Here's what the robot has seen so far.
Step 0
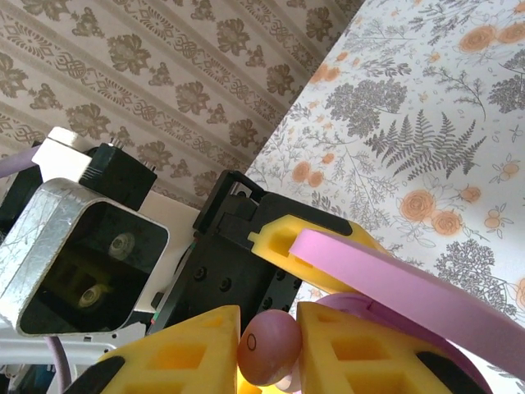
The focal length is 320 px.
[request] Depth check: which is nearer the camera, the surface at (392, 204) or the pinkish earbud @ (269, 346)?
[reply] the pinkish earbud @ (269, 346)
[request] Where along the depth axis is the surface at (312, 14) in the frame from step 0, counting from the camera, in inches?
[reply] about 26.2 inches
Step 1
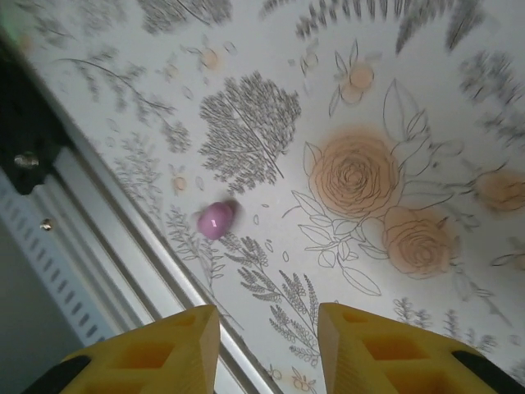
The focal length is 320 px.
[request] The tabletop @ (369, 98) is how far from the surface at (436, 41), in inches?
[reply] about 1.3 inches
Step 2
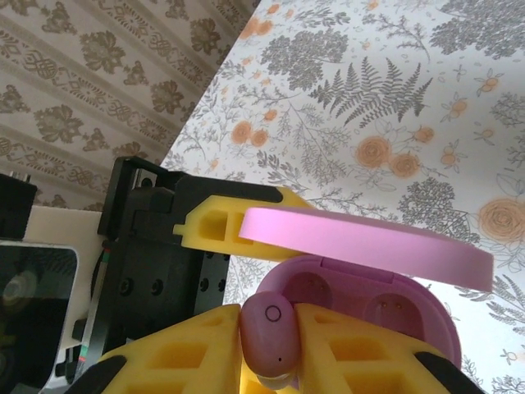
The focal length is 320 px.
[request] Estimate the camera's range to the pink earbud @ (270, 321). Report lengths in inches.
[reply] about 3.1 inches
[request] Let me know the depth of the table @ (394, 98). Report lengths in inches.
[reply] about 15.1 inches
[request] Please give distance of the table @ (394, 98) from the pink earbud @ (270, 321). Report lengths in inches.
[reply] about 14.6 inches
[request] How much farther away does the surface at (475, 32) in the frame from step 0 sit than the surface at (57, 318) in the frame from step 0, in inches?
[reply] about 13.0 inches
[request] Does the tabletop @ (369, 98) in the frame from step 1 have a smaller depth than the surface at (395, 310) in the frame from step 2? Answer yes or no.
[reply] no
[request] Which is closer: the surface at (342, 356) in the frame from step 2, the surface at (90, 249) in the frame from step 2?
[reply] the surface at (342, 356) in the frame from step 2
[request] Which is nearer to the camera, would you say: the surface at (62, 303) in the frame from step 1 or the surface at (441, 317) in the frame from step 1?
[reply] the surface at (441, 317) in the frame from step 1
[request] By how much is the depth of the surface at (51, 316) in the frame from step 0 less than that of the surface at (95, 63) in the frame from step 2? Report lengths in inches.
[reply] 17.2 inches
